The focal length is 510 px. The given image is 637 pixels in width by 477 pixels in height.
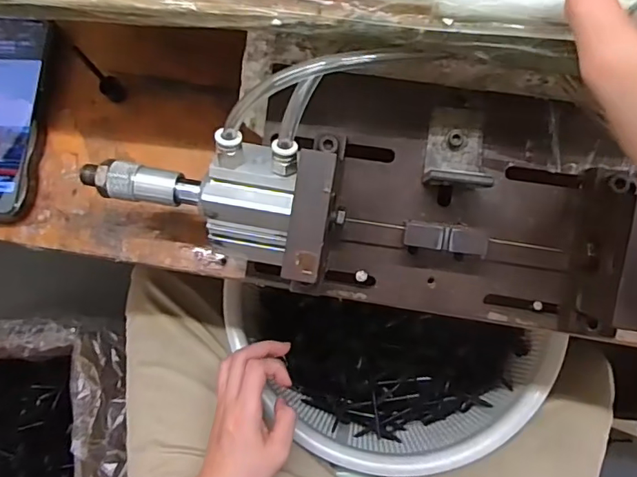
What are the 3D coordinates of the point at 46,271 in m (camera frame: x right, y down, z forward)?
(-0.639, 0.078, 1.220)

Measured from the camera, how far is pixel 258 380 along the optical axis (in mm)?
437

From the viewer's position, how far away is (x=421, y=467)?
1.621 feet

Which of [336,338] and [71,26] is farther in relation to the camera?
[336,338]

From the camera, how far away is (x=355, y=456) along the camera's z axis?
505 mm

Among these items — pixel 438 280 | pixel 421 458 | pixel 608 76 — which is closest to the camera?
pixel 608 76

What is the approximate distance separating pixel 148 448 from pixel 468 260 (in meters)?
0.345

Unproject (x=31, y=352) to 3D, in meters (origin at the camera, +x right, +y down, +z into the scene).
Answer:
(-0.358, 0.143, 0.650)

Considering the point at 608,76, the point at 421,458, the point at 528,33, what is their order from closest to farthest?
the point at 608,76
the point at 528,33
the point at 421,458

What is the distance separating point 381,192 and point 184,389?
305 mm

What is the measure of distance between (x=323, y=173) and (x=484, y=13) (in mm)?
109

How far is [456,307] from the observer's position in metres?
0.336

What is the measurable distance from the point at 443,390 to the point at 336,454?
129mm

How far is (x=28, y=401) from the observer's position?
2.583 feet

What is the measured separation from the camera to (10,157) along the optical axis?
38.5cm

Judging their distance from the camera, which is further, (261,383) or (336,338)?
(336,338)

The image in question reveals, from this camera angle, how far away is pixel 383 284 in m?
0.339

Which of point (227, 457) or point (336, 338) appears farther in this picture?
point (336, 338)

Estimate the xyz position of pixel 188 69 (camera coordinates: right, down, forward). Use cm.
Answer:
(-10.0, -13.1, 39.9)

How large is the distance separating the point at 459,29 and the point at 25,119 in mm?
324

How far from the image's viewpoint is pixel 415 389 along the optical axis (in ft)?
1.775

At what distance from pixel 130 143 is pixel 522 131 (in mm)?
283

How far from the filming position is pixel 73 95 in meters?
0.403
